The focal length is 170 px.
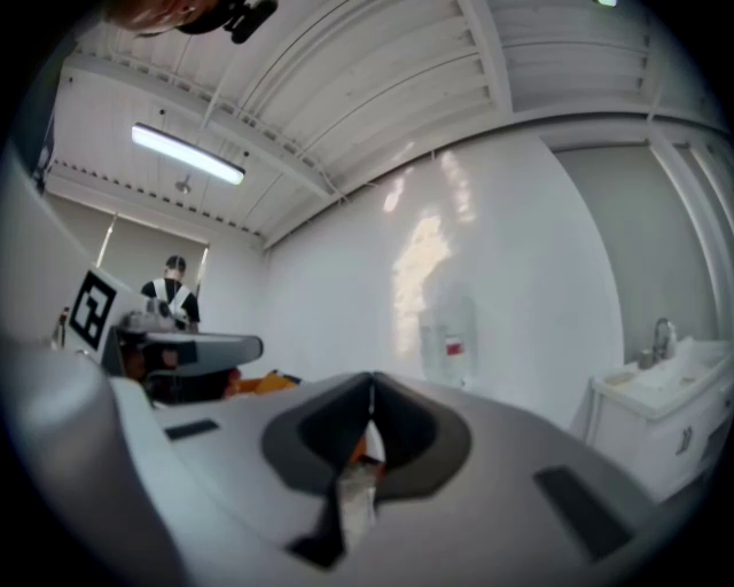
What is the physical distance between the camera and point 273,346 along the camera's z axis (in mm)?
2316

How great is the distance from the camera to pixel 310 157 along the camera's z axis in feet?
4.852

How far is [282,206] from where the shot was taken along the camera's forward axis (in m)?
2.199

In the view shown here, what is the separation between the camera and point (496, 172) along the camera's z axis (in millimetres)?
986

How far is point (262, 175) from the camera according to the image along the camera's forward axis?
1.610 m

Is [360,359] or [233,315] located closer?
[360,359]

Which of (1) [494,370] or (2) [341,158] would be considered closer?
(1) [494,370]

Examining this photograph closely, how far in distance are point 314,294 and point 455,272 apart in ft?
4.855

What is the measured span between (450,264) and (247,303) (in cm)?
302.1

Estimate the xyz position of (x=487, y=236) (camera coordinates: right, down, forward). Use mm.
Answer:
(773, -343, 983)

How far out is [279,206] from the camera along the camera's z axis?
218.6 cm

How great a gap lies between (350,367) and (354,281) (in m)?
0.777

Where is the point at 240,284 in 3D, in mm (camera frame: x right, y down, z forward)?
(-2194, -65, 2507)

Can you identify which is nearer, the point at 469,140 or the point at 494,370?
the point at 494,370

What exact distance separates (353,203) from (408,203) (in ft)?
2.390

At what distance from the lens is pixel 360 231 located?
5.525 feet

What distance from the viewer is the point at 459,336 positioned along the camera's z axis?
32.17 inches

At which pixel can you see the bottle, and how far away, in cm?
(455, 338), 80.5 cm
